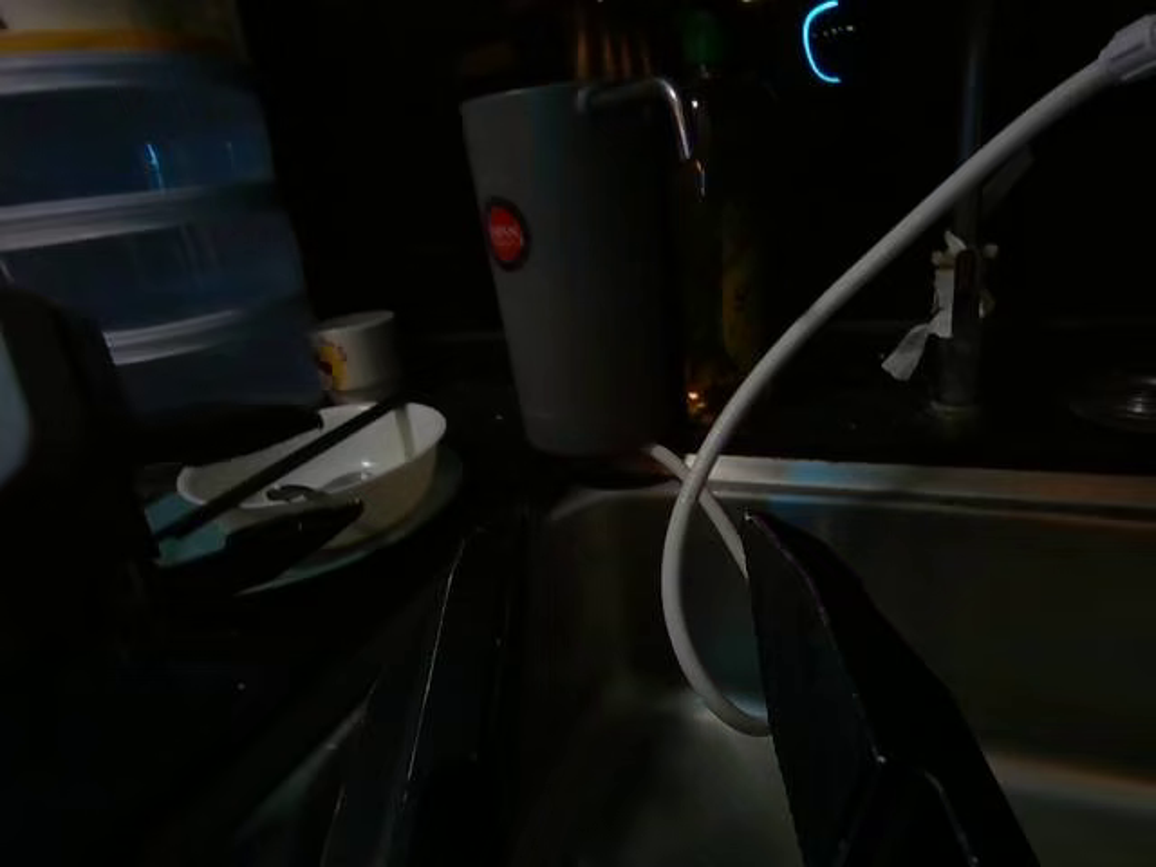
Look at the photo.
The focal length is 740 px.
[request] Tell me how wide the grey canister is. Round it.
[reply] Approx. 12 centimetres
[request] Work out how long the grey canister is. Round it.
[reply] Approx. 24 centimetres
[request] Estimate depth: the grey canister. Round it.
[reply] Approx. 46 centimetres
